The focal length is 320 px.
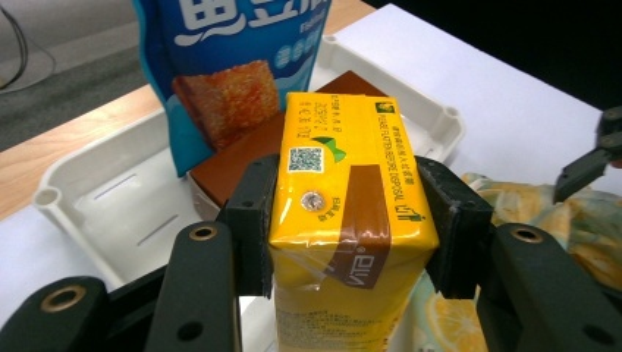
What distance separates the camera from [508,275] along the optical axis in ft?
0.200

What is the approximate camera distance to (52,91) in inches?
47.38

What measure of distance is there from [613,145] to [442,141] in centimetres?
14.9

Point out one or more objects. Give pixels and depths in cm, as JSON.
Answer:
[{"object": "carton", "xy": [345, 220], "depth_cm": 7.8}]

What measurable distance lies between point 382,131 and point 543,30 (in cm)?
65.1

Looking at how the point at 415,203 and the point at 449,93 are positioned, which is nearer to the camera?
the point at 415,203

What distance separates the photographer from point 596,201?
0.758ft

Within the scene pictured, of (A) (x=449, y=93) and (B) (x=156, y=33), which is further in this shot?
(A) (x=449, y=93)

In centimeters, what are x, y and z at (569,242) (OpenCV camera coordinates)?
(23.2, 6.0, 28.3)

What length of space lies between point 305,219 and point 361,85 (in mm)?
242

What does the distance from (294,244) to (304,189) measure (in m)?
0.016

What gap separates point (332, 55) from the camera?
14.96 inches

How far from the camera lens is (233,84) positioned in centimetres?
21.1

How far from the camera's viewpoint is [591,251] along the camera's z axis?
27.4 cm

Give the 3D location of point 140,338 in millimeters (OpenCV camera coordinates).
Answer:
(-34, 33, 63)

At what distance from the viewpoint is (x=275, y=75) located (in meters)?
0.231

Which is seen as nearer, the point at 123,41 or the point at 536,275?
the point at 536,275

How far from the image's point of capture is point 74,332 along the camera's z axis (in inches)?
1.89
